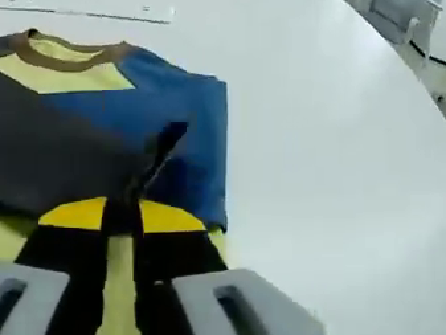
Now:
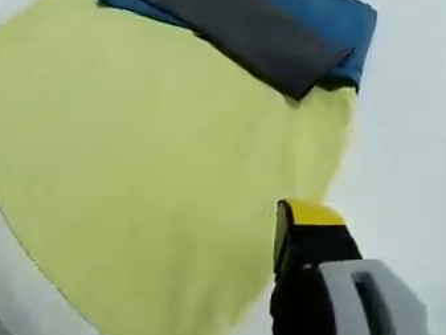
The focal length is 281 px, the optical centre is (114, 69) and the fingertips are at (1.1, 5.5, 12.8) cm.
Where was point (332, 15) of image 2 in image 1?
[165, 112]
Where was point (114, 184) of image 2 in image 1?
out of view
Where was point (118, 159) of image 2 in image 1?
out of view
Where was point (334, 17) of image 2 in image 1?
[167, 116]
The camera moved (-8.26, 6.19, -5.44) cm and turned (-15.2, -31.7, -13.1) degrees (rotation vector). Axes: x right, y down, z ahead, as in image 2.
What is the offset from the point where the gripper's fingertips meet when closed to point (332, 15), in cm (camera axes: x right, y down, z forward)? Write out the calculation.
Match in image 1: (165, 112)
Lens distortion: too large to triangulate
Estimated depth ≈ 22.2 cm
Right of the camera ≈ 22.6 cm
Down from the camera ≈ -5.6 cm
Offset = (right, down, depth) - fingertips = (22.6, -5.6, 22.2) - (1.1, 5.5, 12.8) = (21.5, -11.1, 9.4) cm
Between the fingers? no
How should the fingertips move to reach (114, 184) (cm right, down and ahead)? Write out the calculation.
Match in image 1: out of view, so can't triangulate
Estimated depth ≈ 16.6 cm
Right of the camera ≈ 0.0 cm
Down from the camera ≈ 7.3 cm
Offset = (right, down, depth) - fingertips = (0.0, 7.3, 16.6) - (1.1, 5.5, 12.8) = (-1.1, 1.8, 3.8) cm
Between the fingers? no
